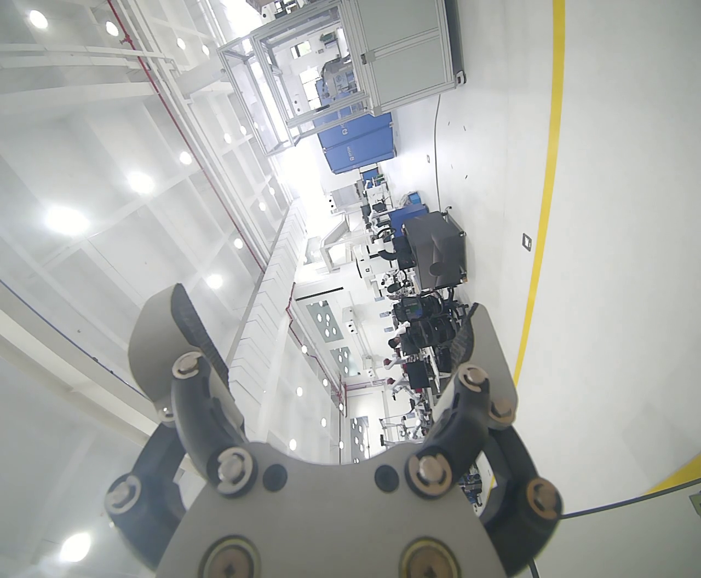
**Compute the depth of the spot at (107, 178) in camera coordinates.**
about 137.9 in

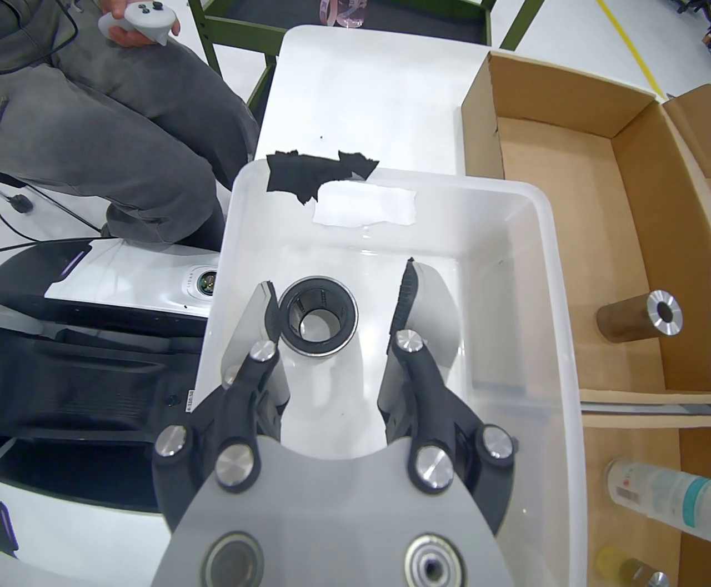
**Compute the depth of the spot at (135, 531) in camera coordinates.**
about 15.4 in

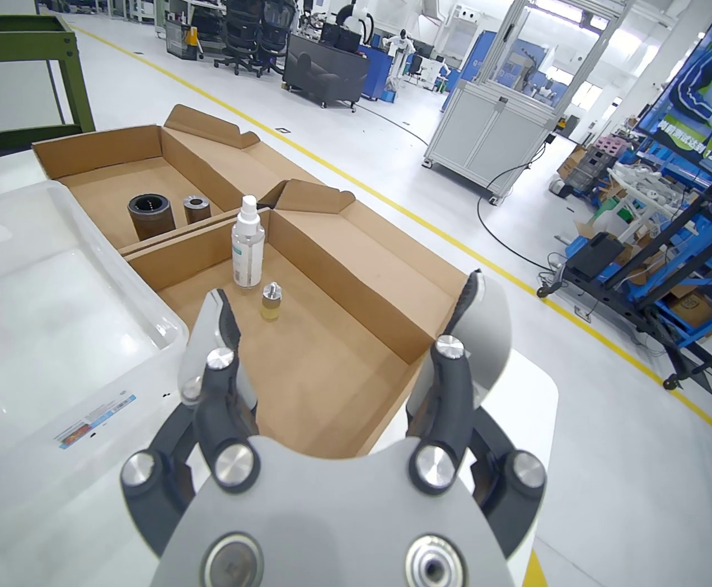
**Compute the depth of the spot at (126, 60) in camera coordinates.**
about 100.5 in

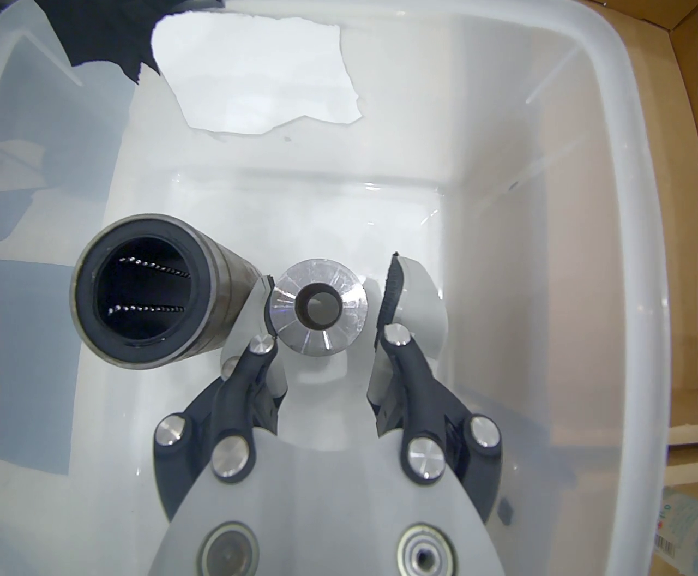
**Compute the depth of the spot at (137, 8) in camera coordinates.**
about 2.7 in

